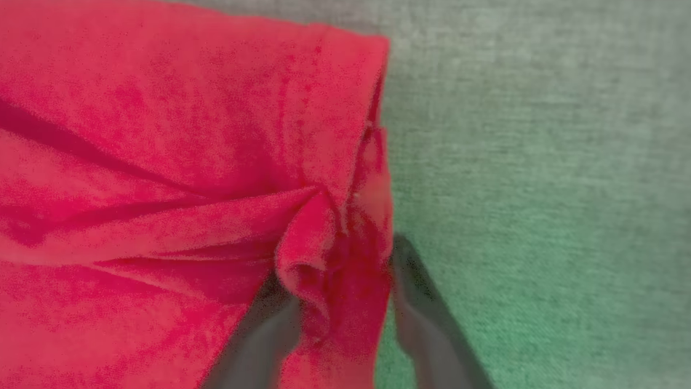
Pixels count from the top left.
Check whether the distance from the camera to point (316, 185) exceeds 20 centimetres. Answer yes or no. no
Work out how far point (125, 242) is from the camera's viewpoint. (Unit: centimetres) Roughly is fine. around 8 centimetres
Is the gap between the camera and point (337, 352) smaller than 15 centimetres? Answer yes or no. yes
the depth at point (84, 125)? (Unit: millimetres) around 82 millimetres
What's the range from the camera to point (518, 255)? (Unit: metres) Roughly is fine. around 0.09 metres
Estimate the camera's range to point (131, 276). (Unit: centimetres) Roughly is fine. around 9 centimetres
